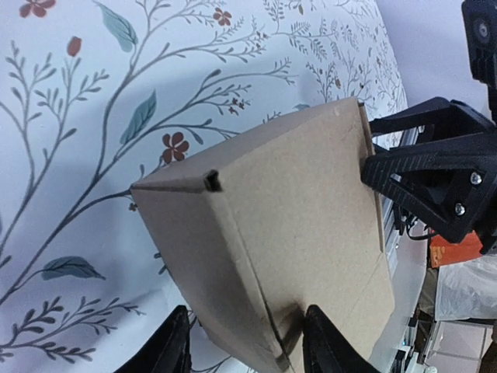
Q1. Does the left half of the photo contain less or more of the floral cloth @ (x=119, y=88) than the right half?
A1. more

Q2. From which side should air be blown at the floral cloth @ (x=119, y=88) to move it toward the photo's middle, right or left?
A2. left

